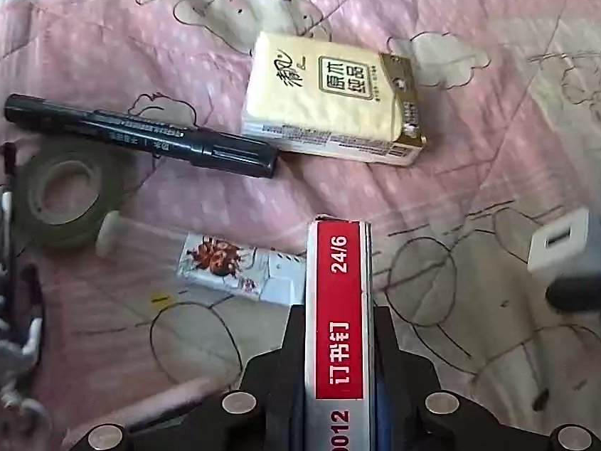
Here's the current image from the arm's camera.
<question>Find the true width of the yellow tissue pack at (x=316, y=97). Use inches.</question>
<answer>2.8in</answer>
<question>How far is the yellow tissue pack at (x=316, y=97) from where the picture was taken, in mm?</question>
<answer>171mm</answer>
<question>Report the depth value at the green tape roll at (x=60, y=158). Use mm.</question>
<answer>160mm</answer>
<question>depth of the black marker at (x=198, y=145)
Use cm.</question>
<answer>16.5cm</answer>
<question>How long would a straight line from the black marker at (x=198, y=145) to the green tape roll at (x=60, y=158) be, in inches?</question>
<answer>2.5in</answer>
